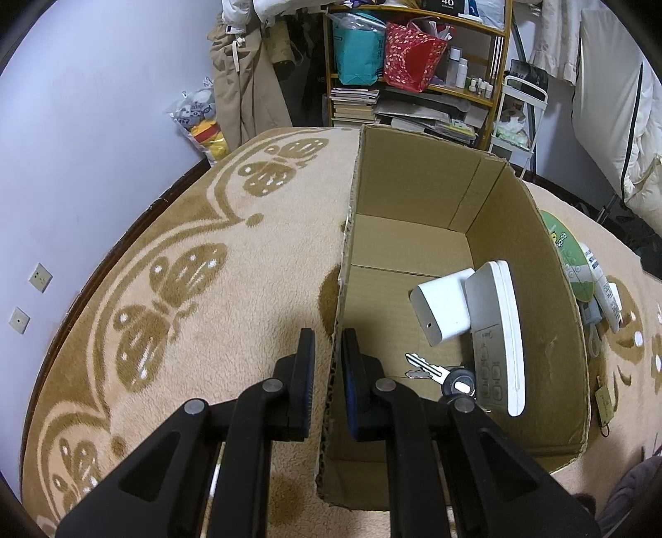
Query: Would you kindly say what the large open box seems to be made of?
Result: It seems to be made of cardboard.
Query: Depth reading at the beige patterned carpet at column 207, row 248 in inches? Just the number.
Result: 11.1
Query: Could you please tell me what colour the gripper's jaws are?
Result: The gripper's jaws are black.
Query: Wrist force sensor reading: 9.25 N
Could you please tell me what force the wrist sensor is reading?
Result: 9.25 N
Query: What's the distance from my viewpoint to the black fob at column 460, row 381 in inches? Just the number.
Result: 6.6
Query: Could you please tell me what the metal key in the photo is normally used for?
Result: It is normally used for opening or closing a lock.
